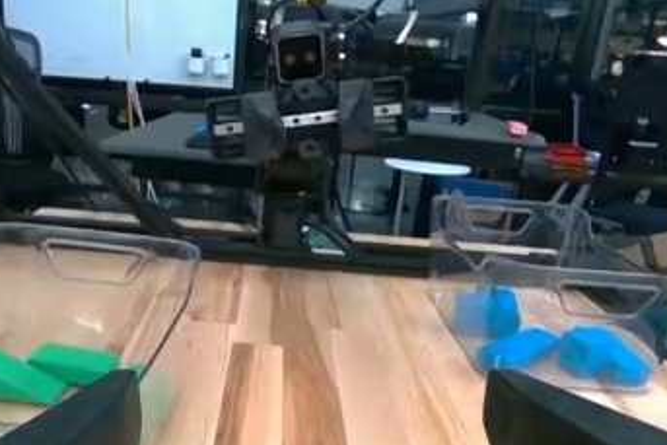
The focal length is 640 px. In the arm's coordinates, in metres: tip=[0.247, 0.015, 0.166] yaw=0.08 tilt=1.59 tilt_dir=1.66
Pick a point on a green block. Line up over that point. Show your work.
Green block: pixel (4, 379)
Going straight down, the gripper lands: below the image
Gap right in the image ≈ -0.174 m
Gap up in the image ≈ 0.288 m
Image right, in the arm's axes = (cos(yaw), sin(yaw)) = (cos(0.08), sin(0.08)) = (0.997, 0.080)
Image up, in the arm's axes = (-sin(yaw), cos(yaw)) = (-0.080, 0.997)
Move = gap right * image right + gap up * image up = -0.174 * (0.997, 0.080) + 0.288 * (-0.080, 0.997) = (-0.197, 0.273) m
Target = tip + move = (0.247, 0.015) + (-0.197, 0.273) = (0.050, 0.288) m
Length of the move = sqrt((-0.197)^2 + 0.273^2) = 0.337 m
Lined up to begin with (within 0.02 m)? 0.337 >= 0.02, so no
